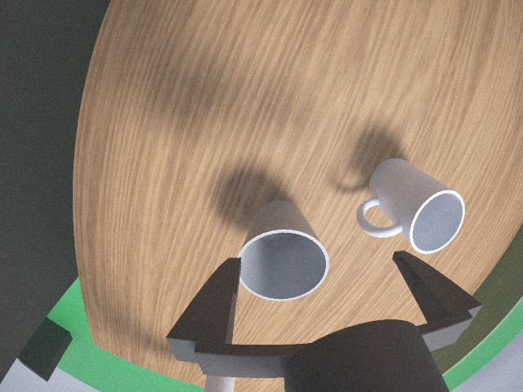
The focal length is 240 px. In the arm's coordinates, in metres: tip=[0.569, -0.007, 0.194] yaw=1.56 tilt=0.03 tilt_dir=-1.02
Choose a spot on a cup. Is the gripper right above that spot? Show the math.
Cup: at (282, 254)
Where the gripper would land: (298, 180)
Offset right in the picture ~ -0.018 m
Offset up in the picture ~ -0.091 m
Picture right, in the arm's axes = (cos(yaw), sin(yaw)) = (cos(1.56), sin(1.56)) = (0.011, 1.000)
Picture up, in the arm's axes = (-sin(yaw), cos(yaw)) = (-1.000, 0.011)
Move = offset right * picture right + offset up * picture up = -0.018 * (0.011, 1.000) + (-0.091) * (-1.000, 0.011) = (0.091, -0.019) m
Goal = tip + move = (0.569, -0.007) + (0.091, -0.019) = (0.660, -0.026) m
Distance to move = sqrt(0.091**2 + (-0.019)**2) = 0.093 m
Lined up (within 0.02 m)? 0.093 >= 0.02, so no
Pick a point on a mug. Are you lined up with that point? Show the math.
Mug: at (407, 201)
Where the gripper would land: (298, 180)
Offset right in the picture ~ 0.097 m
Offset up in the picture ~ 0.012 m (measured parallel to the ground, though from here the point appears below the landing spot)
Picture right, in the arm's axes = (cos(yaw), sin(yaw)) = (cos(1.56), sin(1.56)) = (0.011, 1.000)
Picture up, in the arm's axes = (-sin(yaw), cos(yaw)) = (-1.000, 0.011)
Move = offset right * picture right + offset up * picture up = 0.097 * (0.011, 1.000) + 0.012 * (-1.000, 0.011) = (-0.011, 0.097) m
Goal = tip + move = (0.569, -0.007) + (-0.011, 0.097) = (0.558, 0.090) m
Distance to move = sqrt((-0.011)**2 + 0.097**2) = 0.098 m
Lined up (within 0.02 m)? 0.098 >= 0.02, so no
